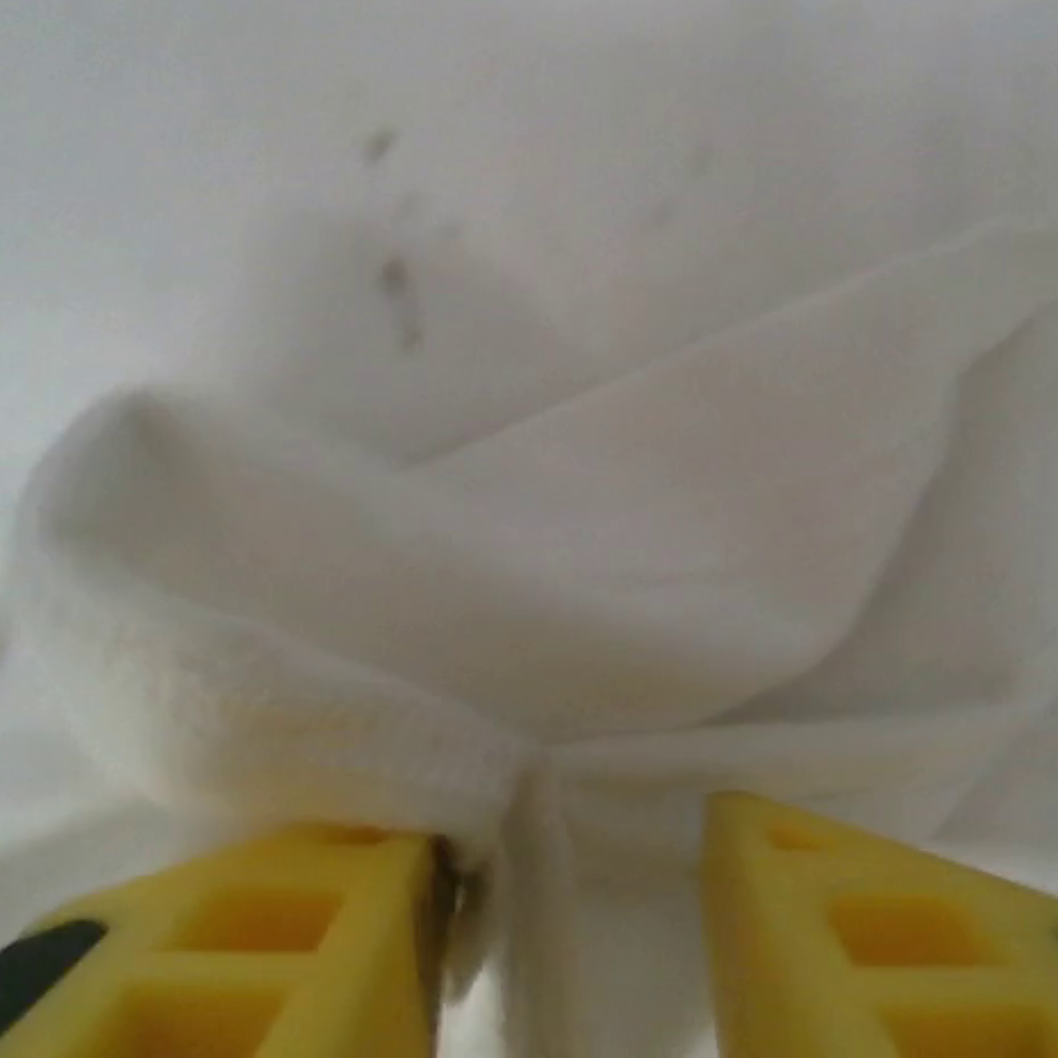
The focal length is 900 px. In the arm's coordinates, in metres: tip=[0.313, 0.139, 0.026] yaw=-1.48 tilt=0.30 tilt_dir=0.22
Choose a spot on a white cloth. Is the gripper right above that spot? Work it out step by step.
White cloth: at (569, 556)
Where the gripper would land: (581, 831)
Error right in the picture ≈ -0.001 m
Error up in the picture ≈ 0.029 m
Picture right, in the arm's axes = (cos(yaw), sin(yaw)) = (cos(-1.48), sin(-1.48)) = (0.091, -0.996)
Picture up, in the arm's axes = (-sin(yaw), cos(yaw)) = (0.996, 0.091)
Move = error right × picture right + error up × picture up = -0.001 × (0.091, -0.996) + 0.029 × (0.996, 0.091) = (0.029, 0.004) m
New position = tip + move = (0.313, 0.139) + (0.029, 0.004) = (0.342, 0.143) m
Length of the move = √(0.029² + 0.004²) = 0.029 m
Lined up (within 0.02 m)? 0.029 ≥ 0.02, so no
